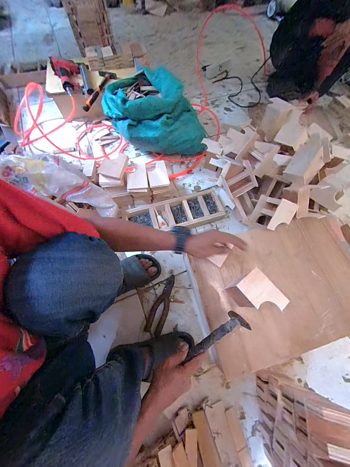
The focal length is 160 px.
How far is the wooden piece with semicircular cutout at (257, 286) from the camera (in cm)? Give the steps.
Edge pixels: (247, 274), (282, 311)
Actual size ≈ 13.1 cm
Apparent size = √((282 − 247)² + (311 − 274)²) = 51 px
Distance = focal length × actual size ÷ apparent size = 160 × 13.1 ÷ 51 = 41.1 cm
